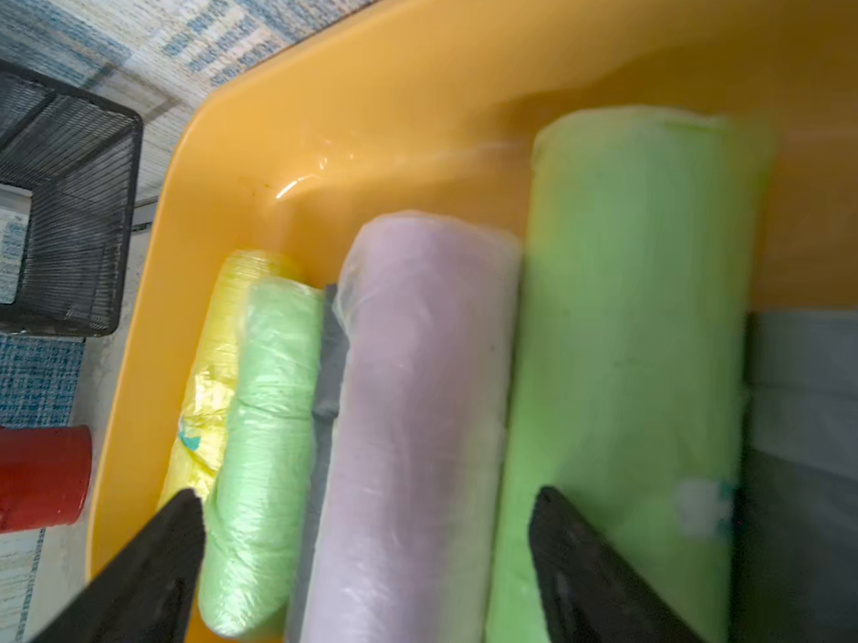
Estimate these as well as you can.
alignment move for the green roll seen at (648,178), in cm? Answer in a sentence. Jog 6.3 centimetres right and 6.0 centimetres up.
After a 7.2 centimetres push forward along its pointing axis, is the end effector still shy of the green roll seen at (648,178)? no
